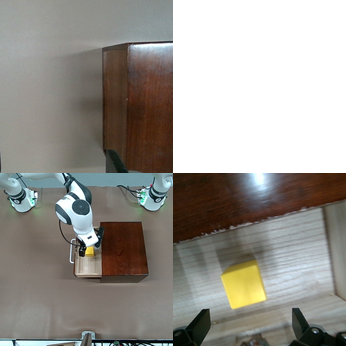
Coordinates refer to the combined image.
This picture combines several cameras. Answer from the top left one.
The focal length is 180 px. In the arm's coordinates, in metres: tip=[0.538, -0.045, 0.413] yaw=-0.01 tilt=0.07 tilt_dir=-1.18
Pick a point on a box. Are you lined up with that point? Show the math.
Box: at (165, 112)
Spot straight below the gripper: (57, 91)
Offset right in the image ≈ 0.229 m
Offset up in the image ≈ -0.021 m
Image right, in the arm's axes = (cos(yaw), sin(yaw)) = (cos(-0.01), sin(-0.01)) = (1.000, -0.010)
Image up, in the arm's axes = (-sin(yaw), cos(yaw)) = (0.010, 1.000)
Move = offset right * image right + offset up * image up = 0.229 * (1.000, -0.010) + (-0.021) * (0.010, 1.000) = (0.229, -0.023) m
Goal = tip + move = (0.538, -0.045) + (0.229, -0.023) = (0.767, -0.068) m
Distance to move = sqrt(0.229^2 + (-0.023)^2) = 0.230 m
Lined up (within 0.02 m)? 0.230 >= 0.02, so no
